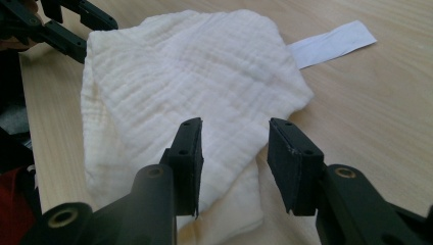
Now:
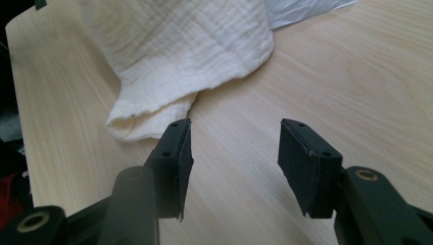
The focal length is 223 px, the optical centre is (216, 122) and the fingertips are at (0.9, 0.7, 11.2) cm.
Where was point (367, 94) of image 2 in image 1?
[395, 96]
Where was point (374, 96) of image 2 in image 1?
[403, 98]
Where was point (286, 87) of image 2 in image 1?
[306, 86]
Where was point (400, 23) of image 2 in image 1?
[432, 20]
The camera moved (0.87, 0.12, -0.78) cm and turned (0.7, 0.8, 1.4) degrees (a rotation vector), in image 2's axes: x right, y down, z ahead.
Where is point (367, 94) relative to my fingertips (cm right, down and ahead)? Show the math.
In image 1: (395, 96)
Lens distortion: small
Corrected for the turn = (395, 96) rotated by (-0.7, -0.8, -1.4) degrees = (389, 95)
Shift in x = 389 − 367 = 22 px
Pixels from centre = 389 − 216 = 173 px
Depth = (focal length × move right − pixels from centre × move ahead) ÷ shift = (223 × 0.87 − 173 × (-0.78)) ÷ 22 = (194.01 − (-134.94)) ÷ 22 = 328.95 ÷ 22 = 15.0 cm
Right of the camera = (x − centre x) × depth ÷ focal length = (367 − 216) × 15.0 ÷ 223 = 10.2 cm
Down from the camera = (y − centre y) × depth ÷ focal length = (94 − 122) × 15.0 ÷ 223 = -1.9 cm
Offset = (right, down, depth) − fingertips = (10.2, -1.9, 15.0) − (0.9, 0.7, 11.2) = (9.3, -2.6, 3.8) cm
Would the fingertips close on that exact spot? no
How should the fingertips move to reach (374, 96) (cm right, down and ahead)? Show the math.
In image 1: (403, 98)
Lens distortion: small
Corrected for the turn = (403, 98) rotated by (-0.7, -0.8, -1.4) degrees = (397, 97)
Shift in x = 397 − 374 = 23 px
Pixels from centre = 397 − 216 = 181 px
Depth = (focal length × move right − pixels from centre × move ahead) ÷ shift = (223 × 0.87 − 181 × (-0.78)) ÷ 23 = (194.01 − (-141.18)) ÷ 23 = 335.19 ÷ 23 = 14.6 cm
Right of the camera ≈ 10.5 cm
Down from the camera ≈ -1.7 cm
Offset = (right, down, depth) − fingertips = (10.5, -1.7, 14.6) − (0.9, 0.7, 11.2) = (9.6, -2.4, 3.4) cm
Would the fingertips close on that exact spot? no
